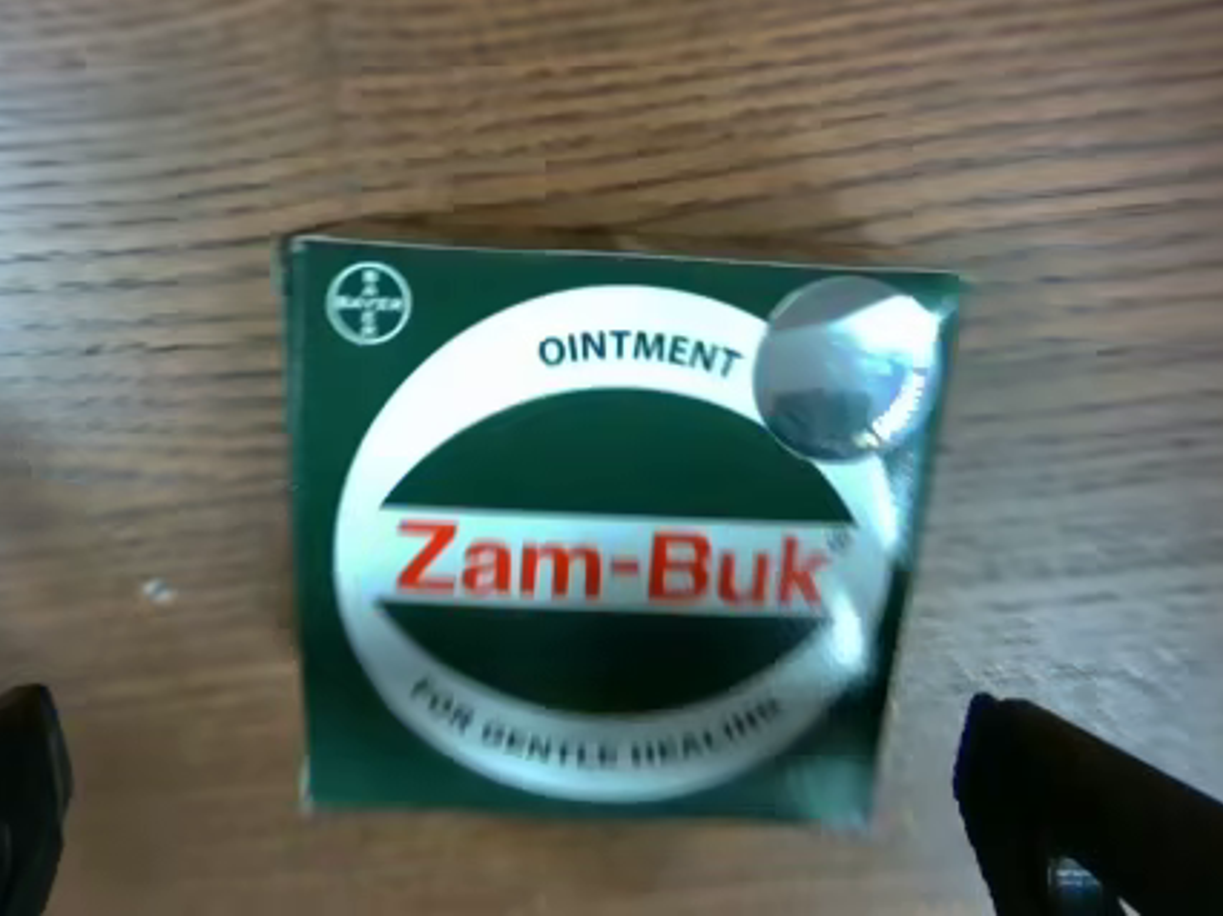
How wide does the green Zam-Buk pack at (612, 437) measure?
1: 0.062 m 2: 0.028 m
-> 1
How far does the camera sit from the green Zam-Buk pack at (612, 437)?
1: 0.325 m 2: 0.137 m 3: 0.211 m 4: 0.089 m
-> 4
